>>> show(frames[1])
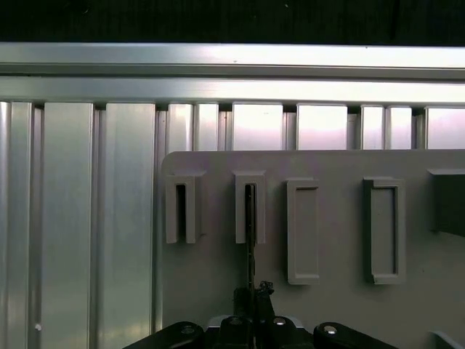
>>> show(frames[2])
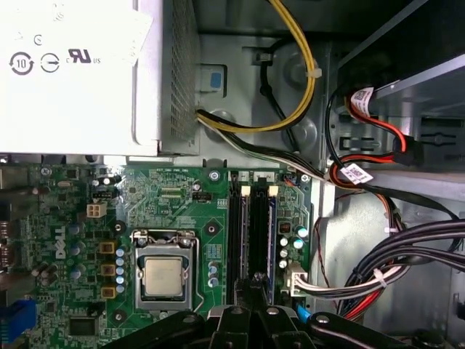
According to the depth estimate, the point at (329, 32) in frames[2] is 8.6 inches from the camera.
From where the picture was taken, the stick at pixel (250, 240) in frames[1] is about 6.1 inches away.
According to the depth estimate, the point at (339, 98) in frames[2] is 9.0 inches from the camera.
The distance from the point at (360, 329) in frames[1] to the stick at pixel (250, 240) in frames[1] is 3.5 inches.
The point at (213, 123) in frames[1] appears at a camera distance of 7.0 inches.
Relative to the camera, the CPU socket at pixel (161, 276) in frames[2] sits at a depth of 9.0 inches.
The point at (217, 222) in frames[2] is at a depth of 9.2 inches.
